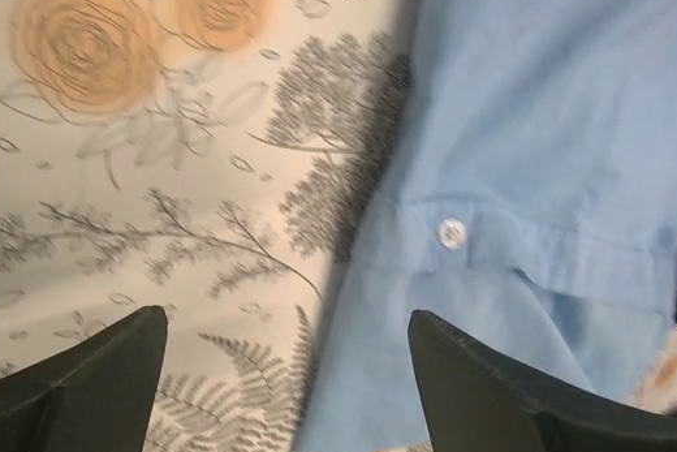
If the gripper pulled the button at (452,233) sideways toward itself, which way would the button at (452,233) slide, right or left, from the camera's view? left
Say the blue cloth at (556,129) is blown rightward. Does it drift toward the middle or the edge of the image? the edge
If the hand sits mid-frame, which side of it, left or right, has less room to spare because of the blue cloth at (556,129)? right
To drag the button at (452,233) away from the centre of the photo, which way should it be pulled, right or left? right
